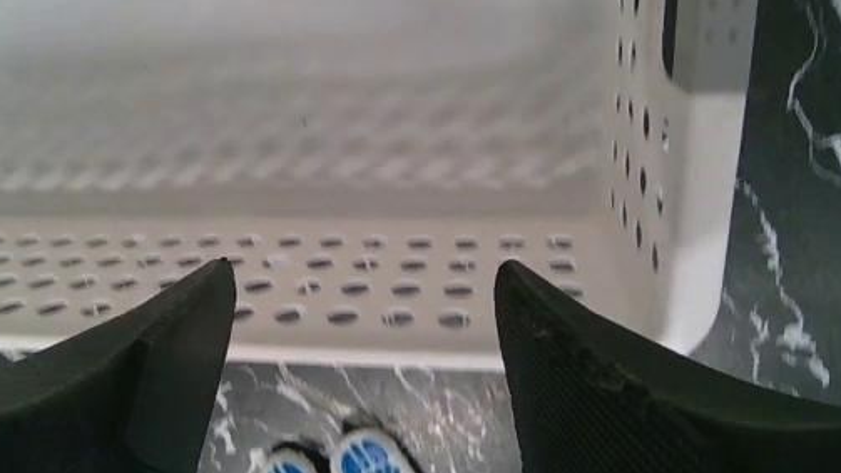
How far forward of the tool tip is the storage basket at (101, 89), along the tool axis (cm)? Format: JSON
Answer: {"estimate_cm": 10.1}
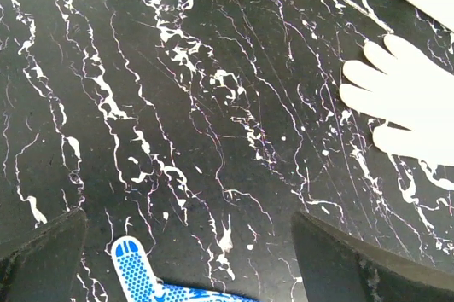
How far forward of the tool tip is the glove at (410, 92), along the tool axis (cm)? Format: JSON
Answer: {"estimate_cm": 24.7}
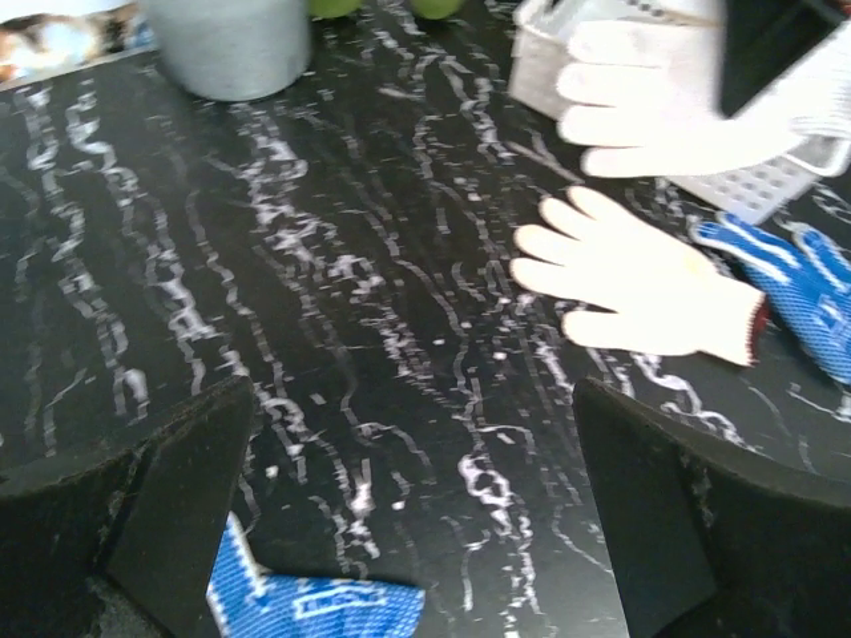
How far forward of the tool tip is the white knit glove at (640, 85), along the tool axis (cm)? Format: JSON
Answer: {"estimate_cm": 26.6}
